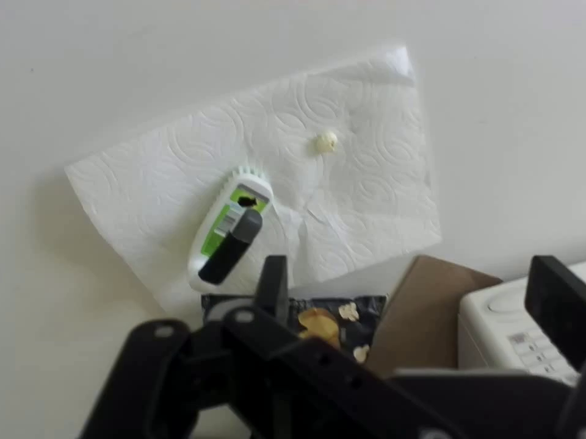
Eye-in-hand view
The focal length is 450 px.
the point at 254,311 observed depth:
11.8 centimeters
range to the point at 383,358:
50.8 centimeters
camera depth of the point at 48,338:
45.9 centimeters
the point at 573,322 or the point at 436,260 in front:
the point at 573,322
dist the point at 497,241 to the point at 48,338:
45.7 centimeters
farther from viewpoint the point at 85,70 vs the point at 497,241:
the point at 497,241
